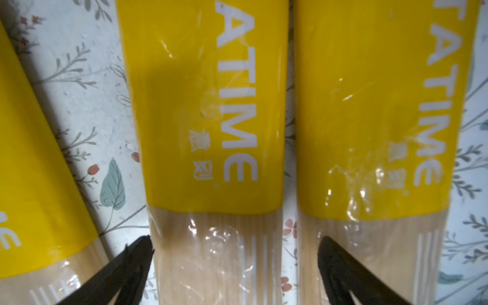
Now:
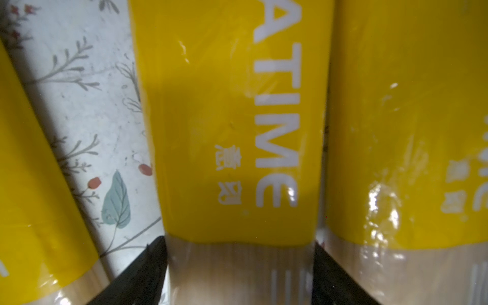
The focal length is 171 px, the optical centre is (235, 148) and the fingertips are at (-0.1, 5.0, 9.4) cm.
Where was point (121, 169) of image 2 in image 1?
[116, 157]
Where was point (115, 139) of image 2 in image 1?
[110, 130]
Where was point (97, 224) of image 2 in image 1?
[97, 206]
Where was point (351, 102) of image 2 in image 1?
[309, 94]
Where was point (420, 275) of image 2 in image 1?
[372, 244]
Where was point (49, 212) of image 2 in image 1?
[55, 193]
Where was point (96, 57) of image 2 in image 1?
[93, 60]
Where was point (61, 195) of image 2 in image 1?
[65, 178]
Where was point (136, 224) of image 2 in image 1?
[130, 206]
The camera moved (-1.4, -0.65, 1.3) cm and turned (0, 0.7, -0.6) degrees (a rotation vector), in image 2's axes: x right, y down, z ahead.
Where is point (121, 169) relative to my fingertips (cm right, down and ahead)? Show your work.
Same point in image 1: (116, 157)
Lens distortion: small
With the camera's turn undone = (116, 157) rotated by (0, -0.7, 0.6) degrees = (113, 156)
Parallax in y = 156 - 169 = -13 px
Pixels from centre = 156 - 148 = 8 px
Depth = (focal length · move down - pixels from centre · move ahead) / parallax = (171 · (-0.65) - 8 · 1.3) / (-13) = (-111.15 - 10.4) / (-13) = -121.55 / (-13) = 9.3 cm
Right of the camera = (x - centre x) · depth / focal length = (121 - 235) · 9.3 / 171 = -6.2 cm
Down from the camera = (y - centre y) · depth / focal length = (169 - 148) · 9.3 / 171 = 1.1 cm
From the fingertips = (right, down, depth) - fingertips = (-6.2, 1.1, 9.3) - (-0.1, 5.0, 9.4) = (-6.1, -3.9, -0.1) cm
If I closed now, would that point be between the fingertips? no
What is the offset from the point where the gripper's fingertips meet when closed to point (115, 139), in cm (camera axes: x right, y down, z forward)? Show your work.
Same point in image 1: (110, 130)
Lens distortion: small
With the camera's turn undone = (110, 130) rotated by (0, -0.7, 0.6) degrees = (107, 129)
Parallax in y = 129 - 139 = -10 px
Pixels from centre = 129 - 148 = -19 px
Depth = (focal length · move down - pixels from centre · move ahead) / parallax = (171 · (-0.65) - (-19) · 1.3) / (-10) = (-111.15 - (-24.7)) / (-10) = -86.45 / (-10) = 8.6 cm
Right of the camera = (x - centre x) · depth / focal length = (115 - 235) · 8.6 / 171 = -6.0 cm
Down from the camera = (y - centre y) · depth / focal length = (139 - 148) · 8.6 / 171 = -0.5 cm
From the fingertips = (right, down, depth) - fingertips = (-6.0, -0.5, 8.6) - (-0.1, 5.0, 9.4) = (-5.9, -5.5, -0.8) cm
If I closed now, would that point be between the fingertips? no
